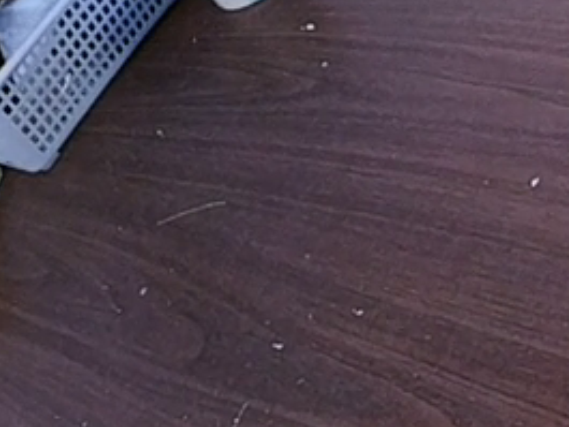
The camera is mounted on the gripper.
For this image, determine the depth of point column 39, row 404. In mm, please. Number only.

452

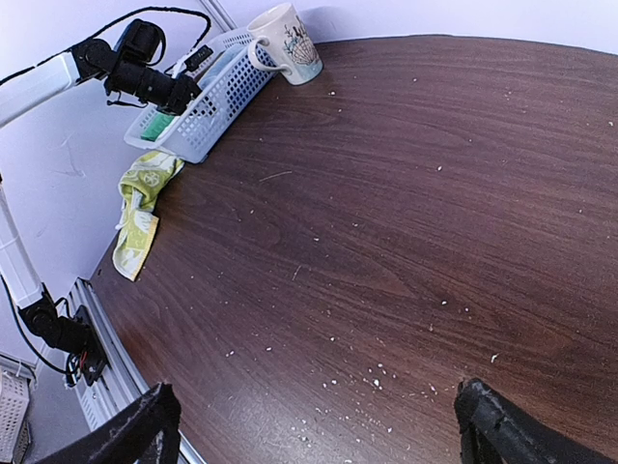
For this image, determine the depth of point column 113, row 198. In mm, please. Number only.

667

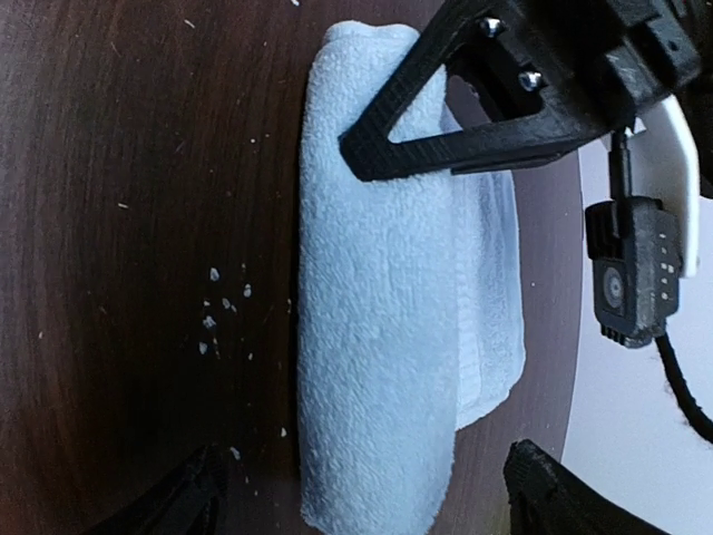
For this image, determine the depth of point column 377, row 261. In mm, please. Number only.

116

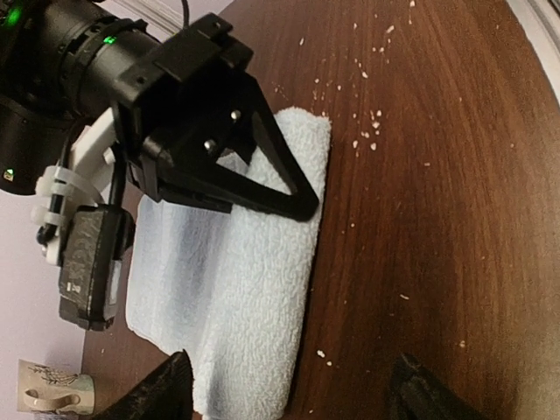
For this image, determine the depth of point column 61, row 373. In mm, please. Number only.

350

